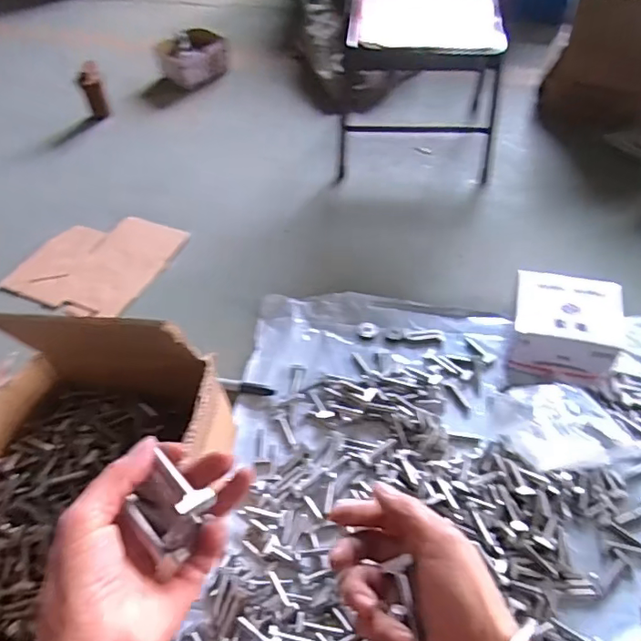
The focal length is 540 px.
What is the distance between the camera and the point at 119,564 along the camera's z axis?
27.5 centimetres

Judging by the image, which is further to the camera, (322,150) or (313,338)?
(322,150)

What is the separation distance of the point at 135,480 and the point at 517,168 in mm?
1100

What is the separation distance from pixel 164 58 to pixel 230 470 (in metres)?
1.471

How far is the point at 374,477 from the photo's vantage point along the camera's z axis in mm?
724

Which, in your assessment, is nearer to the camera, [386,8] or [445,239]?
[445,239]

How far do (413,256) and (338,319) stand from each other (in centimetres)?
21.2

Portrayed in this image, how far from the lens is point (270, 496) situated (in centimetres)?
72.2

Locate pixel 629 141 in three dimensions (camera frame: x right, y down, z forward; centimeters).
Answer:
(68.2, -39.5, 119.3)

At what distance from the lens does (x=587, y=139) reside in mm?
1237

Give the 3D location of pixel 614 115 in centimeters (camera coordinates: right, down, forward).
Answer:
(64.4, -45.0, 118.6)

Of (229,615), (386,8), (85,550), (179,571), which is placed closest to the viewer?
(85,550)

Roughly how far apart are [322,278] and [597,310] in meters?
0.464

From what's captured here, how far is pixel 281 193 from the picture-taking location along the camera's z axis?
1.147m

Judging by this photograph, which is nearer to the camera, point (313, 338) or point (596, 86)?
point (313, 338)

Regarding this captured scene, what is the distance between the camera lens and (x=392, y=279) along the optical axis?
999 mm

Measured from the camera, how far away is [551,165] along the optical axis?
3.787 feet

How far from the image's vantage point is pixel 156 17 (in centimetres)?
217.0

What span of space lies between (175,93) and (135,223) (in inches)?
22.02

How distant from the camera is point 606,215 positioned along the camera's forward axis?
3.505ft

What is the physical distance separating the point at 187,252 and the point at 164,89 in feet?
2.204

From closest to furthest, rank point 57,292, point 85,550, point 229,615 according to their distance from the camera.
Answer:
point 85,550 → point 229,615 → point 57,292

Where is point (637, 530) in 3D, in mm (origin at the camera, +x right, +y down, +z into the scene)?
(403, 266, 687)
